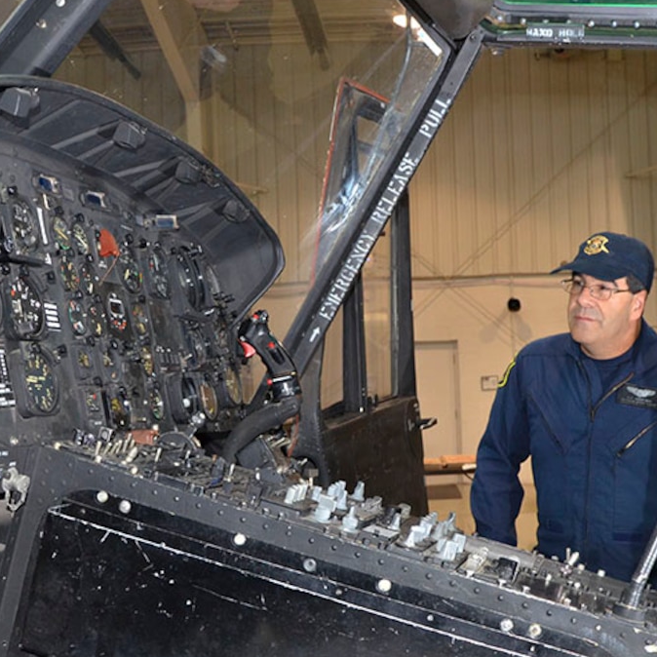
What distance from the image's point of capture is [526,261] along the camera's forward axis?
1114 centimetres

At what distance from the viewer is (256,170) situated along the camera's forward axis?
316 cm

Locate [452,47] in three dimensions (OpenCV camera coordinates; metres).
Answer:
(0.36, -0.81, 2.86)

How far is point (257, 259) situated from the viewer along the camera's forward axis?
130 inches

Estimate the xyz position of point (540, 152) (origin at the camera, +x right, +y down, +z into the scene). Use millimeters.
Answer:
(2396, -1989, 11183)

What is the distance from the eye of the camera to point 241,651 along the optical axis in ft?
5.00

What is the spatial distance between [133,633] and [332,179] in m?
1.87

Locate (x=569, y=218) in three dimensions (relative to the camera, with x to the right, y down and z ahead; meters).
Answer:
(2.71, -1.23, 11.12)

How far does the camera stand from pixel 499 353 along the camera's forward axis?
1111 cm

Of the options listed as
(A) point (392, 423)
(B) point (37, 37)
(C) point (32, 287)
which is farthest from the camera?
(A) point (392, 423)

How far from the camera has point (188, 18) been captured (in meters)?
2.50

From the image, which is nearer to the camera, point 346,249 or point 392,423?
point 346,249

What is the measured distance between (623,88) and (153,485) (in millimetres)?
10614

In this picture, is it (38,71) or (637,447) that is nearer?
(38,71)

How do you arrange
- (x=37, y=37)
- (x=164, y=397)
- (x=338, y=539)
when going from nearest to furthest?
(x=338, y=539) → (x=37, y=37) → (x=164, y=397)

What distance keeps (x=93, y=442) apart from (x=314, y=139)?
5.00 feet

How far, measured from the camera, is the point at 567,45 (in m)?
2.67

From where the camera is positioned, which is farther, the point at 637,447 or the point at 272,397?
the point at 272,397

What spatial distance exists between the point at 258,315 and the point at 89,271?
550 mm

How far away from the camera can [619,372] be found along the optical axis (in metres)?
2.52

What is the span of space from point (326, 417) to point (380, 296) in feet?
2.53

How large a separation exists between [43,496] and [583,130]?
1034cm

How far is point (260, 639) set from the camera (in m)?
1.52
